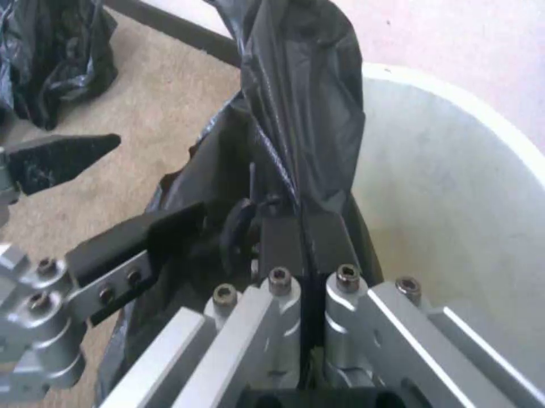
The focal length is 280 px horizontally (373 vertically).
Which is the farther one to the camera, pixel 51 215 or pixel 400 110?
pixel 51 215

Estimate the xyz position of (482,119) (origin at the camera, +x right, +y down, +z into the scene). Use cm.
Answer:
(15.6, -4.7, 20.3)

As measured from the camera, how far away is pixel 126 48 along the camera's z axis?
74.8cm

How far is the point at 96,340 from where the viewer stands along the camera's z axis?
0.438 metres

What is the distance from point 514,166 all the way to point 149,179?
1.865 feet

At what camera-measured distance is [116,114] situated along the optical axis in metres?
0.652

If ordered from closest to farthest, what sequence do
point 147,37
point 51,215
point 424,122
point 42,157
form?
point 42,157, point 424,122, point 51,215, point 147,37

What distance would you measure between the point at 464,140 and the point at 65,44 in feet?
2.631

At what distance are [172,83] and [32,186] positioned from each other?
1.850ft

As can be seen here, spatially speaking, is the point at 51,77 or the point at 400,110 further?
the point at 51,77

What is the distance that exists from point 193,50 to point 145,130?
8.48 inches

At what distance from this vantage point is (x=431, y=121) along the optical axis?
231 millimetres

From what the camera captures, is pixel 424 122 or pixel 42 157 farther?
pixel 424 122

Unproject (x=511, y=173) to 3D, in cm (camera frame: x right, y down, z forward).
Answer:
(16.7, -1.6, 19.0)

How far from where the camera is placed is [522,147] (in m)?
0.186

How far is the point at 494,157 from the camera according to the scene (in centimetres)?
20.0

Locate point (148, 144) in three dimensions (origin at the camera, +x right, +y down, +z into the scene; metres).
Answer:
(-0.276, -0.099, 0.607)

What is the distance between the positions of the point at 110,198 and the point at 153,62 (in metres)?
0.313

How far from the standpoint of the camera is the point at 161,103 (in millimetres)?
655

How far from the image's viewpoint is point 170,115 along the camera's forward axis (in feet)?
2.087

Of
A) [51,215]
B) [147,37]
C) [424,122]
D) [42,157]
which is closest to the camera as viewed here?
[42,157]

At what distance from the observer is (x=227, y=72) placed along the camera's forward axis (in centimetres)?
67.1
